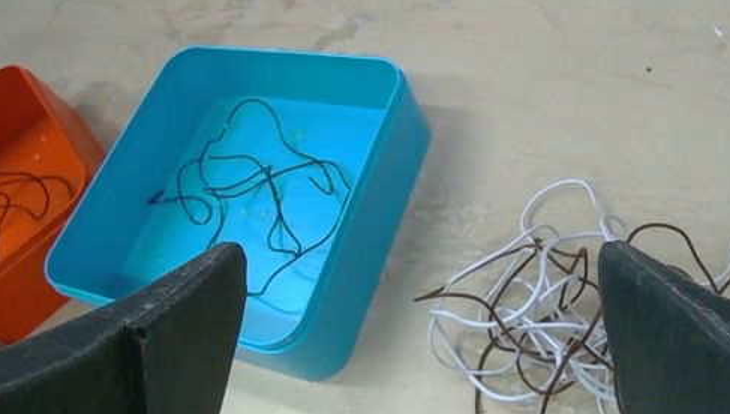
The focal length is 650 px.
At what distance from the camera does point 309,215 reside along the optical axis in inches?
16.72

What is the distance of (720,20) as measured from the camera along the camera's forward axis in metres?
0.390

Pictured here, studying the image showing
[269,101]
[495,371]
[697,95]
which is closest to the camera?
[495,371]

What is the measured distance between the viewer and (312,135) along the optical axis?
18.00 inches

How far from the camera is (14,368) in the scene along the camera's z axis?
0.270ft

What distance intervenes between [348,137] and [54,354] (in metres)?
0.365

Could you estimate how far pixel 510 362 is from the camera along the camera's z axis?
335 mm

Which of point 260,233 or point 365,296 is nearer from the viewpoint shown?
point 365,296

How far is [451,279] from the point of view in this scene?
1.219 feet

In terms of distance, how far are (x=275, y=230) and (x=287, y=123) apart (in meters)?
0.086

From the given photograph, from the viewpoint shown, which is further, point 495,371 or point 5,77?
point 5,77

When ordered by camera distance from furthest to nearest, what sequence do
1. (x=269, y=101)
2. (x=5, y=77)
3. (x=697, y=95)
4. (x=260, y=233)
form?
(x=5, y=77), (x=269, y=101), (x=260, y=233), (x=697, y=95)

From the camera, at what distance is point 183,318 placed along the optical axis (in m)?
0.115

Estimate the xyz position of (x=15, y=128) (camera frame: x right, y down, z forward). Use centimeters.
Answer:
(-28.8, -6.6, 56.4)

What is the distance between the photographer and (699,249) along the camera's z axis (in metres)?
0.328

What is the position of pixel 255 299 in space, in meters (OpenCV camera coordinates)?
(-0.066, 0.056, 0.410)

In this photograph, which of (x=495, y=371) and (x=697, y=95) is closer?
(x=495, y=371)

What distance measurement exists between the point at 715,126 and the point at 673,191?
50 millimetres

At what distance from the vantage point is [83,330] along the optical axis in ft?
0.319

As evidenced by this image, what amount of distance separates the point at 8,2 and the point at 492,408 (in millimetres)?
650

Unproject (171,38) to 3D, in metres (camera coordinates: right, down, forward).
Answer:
(-0.165, -0.145, 0.573)

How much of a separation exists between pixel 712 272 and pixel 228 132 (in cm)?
33.5

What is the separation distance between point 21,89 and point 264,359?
0.344 meters
